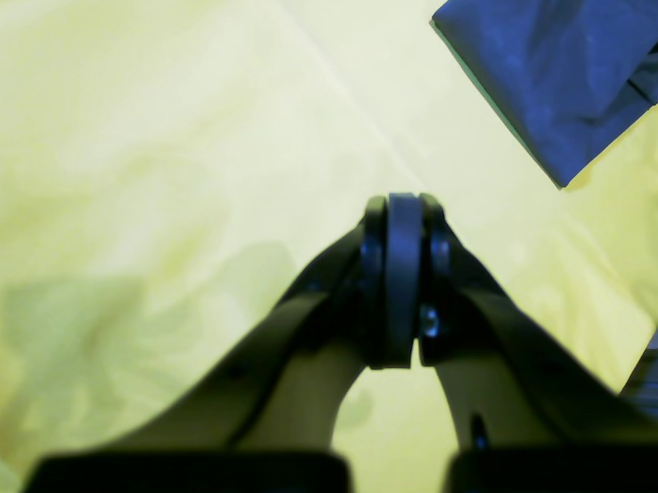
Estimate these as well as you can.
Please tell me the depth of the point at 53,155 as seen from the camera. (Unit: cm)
20.1 cm

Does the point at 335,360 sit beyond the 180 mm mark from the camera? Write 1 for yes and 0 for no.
0

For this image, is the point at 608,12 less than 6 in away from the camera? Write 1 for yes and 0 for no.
0

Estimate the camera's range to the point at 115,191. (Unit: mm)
202 mm

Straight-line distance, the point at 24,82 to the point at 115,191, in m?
0.063 m

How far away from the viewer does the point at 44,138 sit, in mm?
202 mm

